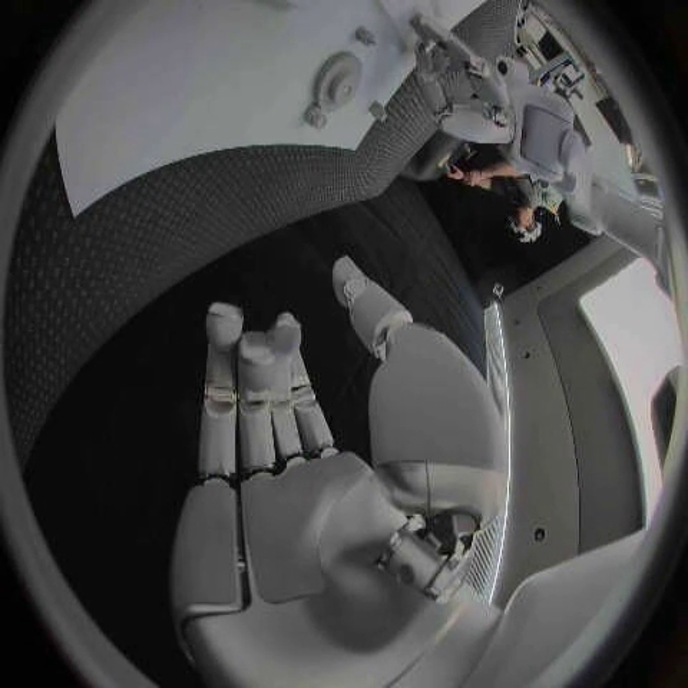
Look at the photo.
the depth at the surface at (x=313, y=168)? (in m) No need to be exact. 0.26 m
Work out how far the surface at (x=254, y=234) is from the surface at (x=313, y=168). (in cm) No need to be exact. 13 cm
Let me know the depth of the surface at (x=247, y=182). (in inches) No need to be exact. 7 in
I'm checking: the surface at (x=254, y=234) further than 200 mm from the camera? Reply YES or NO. YES
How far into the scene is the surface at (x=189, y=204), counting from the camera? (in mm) 139 mm
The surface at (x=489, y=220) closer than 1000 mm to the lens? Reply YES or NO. NO
